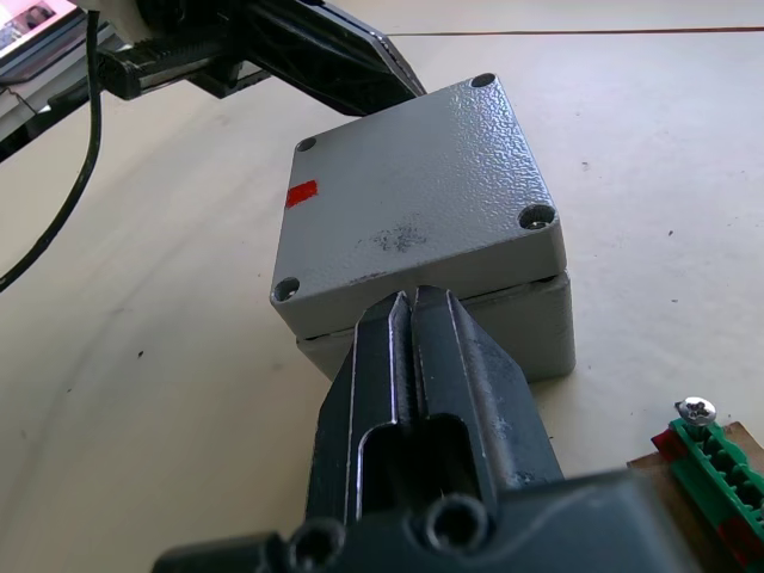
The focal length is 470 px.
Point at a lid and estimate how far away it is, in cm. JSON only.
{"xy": [417, 198], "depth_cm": 11.7}
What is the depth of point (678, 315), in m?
0.140
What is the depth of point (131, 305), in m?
0.259
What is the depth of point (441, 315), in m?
0.089
